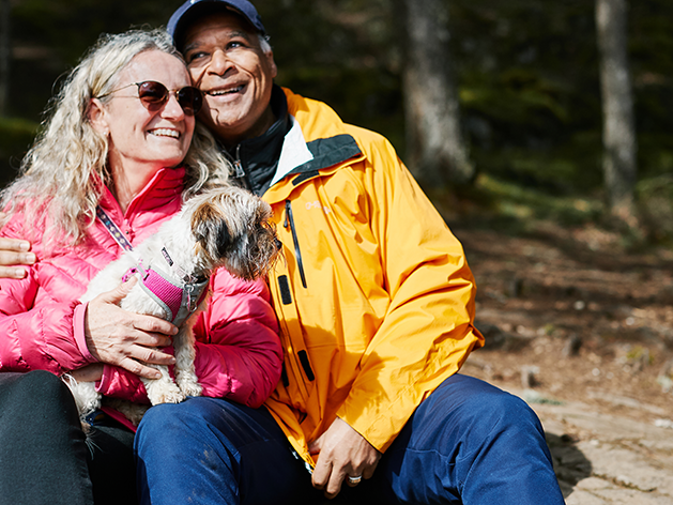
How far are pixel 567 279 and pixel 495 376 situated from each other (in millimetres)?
3894

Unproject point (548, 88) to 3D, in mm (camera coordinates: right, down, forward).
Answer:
(6402, -4961, 18719)

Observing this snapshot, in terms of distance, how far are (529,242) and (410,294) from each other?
8.52 metres

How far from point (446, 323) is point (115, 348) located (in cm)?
143

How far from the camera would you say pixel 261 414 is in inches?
109

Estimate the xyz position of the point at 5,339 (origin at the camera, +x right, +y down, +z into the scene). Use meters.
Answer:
(-1.30, 0.34, 2.53)

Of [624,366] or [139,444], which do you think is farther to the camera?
[624,366]

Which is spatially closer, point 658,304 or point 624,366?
point 624,366

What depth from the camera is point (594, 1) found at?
22.7 metres

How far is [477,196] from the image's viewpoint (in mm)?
11819

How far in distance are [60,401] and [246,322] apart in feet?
2.65

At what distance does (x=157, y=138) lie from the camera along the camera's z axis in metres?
3.00

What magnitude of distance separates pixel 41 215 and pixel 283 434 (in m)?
1.49

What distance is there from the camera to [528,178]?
47.8ft

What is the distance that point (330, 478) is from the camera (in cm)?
266

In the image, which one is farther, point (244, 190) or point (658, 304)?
point (658, 304)

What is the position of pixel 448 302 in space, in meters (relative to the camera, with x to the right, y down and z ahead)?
(0.52, 0.23, 2.91)

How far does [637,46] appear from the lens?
838 inches

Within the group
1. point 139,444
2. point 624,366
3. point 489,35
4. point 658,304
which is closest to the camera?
point 139,444

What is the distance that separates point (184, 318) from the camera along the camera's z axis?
2646mm

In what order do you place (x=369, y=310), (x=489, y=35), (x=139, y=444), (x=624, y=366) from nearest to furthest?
(x=139, y=444)
(x=369, y=310)
(x=624, y=366)
(x=489, y=35)

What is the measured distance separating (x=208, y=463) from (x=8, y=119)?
15448 millimetres

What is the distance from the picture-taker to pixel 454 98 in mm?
11037
